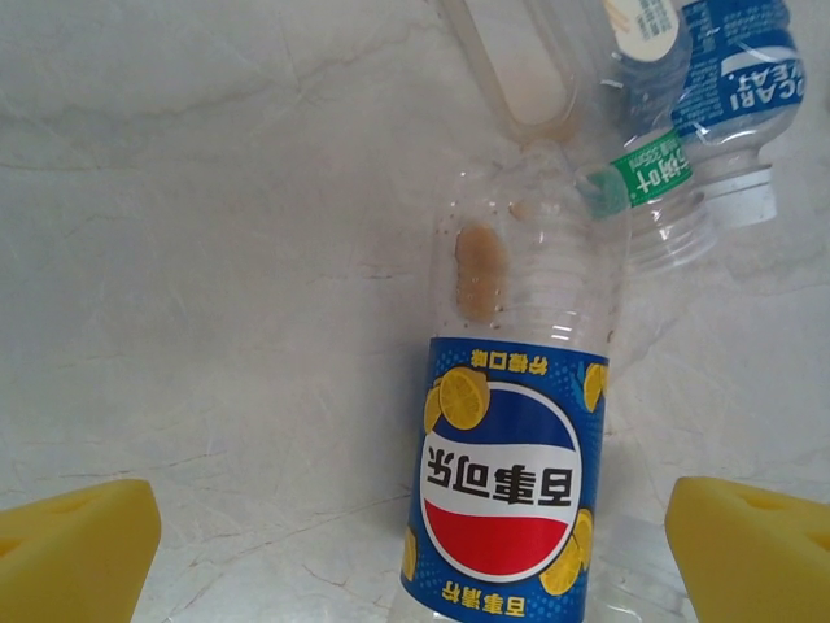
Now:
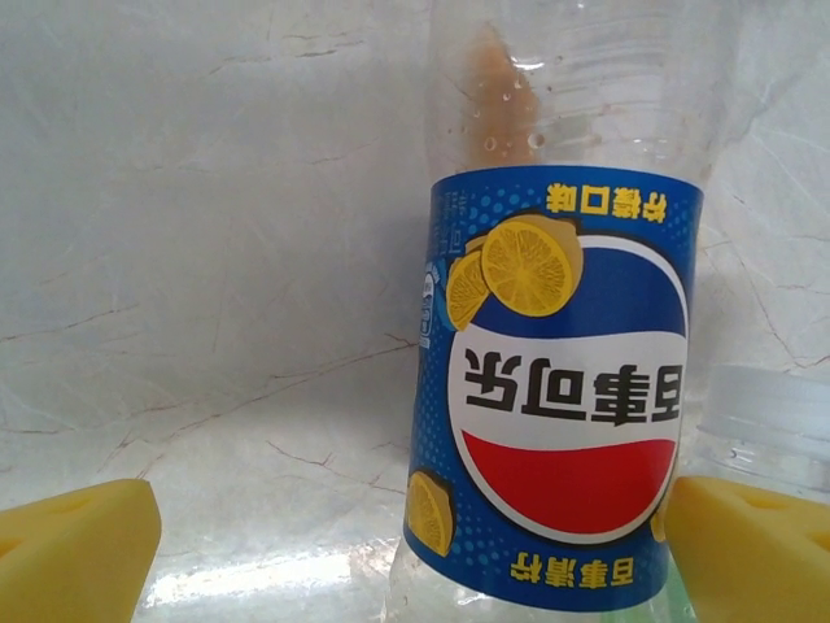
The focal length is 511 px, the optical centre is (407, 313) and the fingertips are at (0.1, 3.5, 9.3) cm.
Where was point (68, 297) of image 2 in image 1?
[174, 442]
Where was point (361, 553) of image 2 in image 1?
out of view
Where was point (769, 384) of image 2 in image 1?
[648, 532]
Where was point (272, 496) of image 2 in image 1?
[300, 611]
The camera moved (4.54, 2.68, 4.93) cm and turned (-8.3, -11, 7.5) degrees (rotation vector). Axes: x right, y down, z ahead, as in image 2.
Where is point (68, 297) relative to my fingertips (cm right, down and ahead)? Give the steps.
In image 1: (174, 442)
Lens distortion: small
Corrected for the turn = (174, 442) rotated by (8.3, 11, -7.5) degrees = (301, 381)
Parallax in x = 301 - 68 = 233 px
Pixels from centre = 301 - 407 = -106 px
Depth = (focal length * move right - pixels from centre * move ahead) / parallax = (511 * 4.54 - (-106) * 4.93) / 233 = (2319.94 - (-522.58)) / 233 = 2842.52 / 233 = 12.2 cm
Right of the camera = (x - centre x) * depth / focal length = (68 - 407) * 12.2 / 511 = -8.1 cm
Down from the camera = (y - centre y) * depth / focal length = (297 - 313) * 12.2 / 511 = -0.4 cm
Offset = (right, down, depth) - fingertips = (-8.1, -0.4, 12.2) - (0.1, 3.5, 9.3) = (-8.2, -3.9, 2.9) cm
Between the fingers? no
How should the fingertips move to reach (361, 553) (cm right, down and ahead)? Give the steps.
In image 1: out of view, so can't triangulate
Depth by eye: about 13.9 cm
Right of the camera = (x - centre x) * depth / focal length = (361 - 407) * 13.9 / 511 = -1.3 cm
Down from the camera = (y - centre y) * depth / focal length = (553 - 313) * 13.9 / 511 = 6.5 cm
Offset = (right, down, depth) - fingertips = (-1.3, 6.5, 13.9) - (0.1, 3.5, 9.3) = (-1.4, 3.0, 4.6) cm
Between the fingers? no
